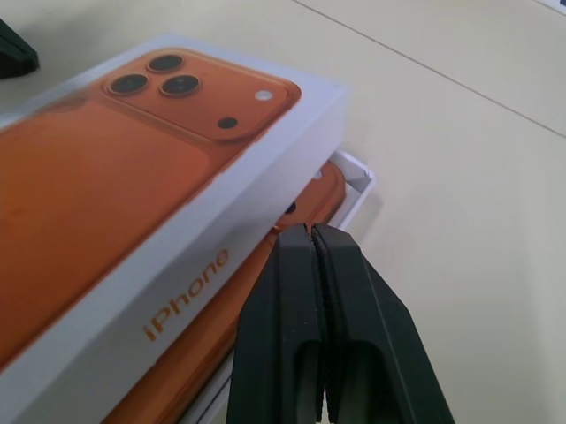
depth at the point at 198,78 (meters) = 0.13
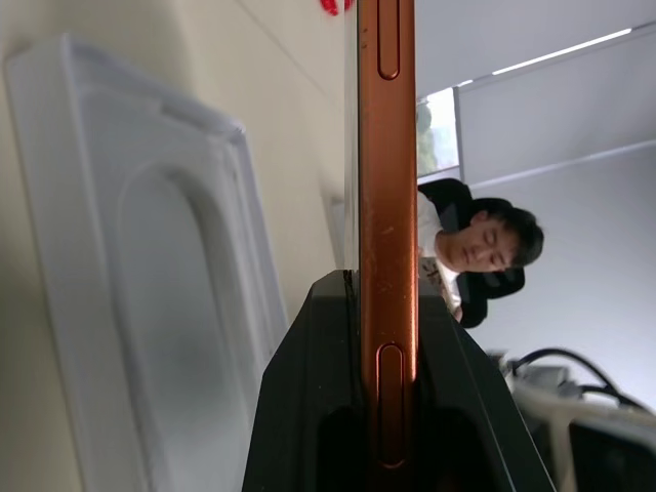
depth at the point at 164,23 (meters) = 0.18
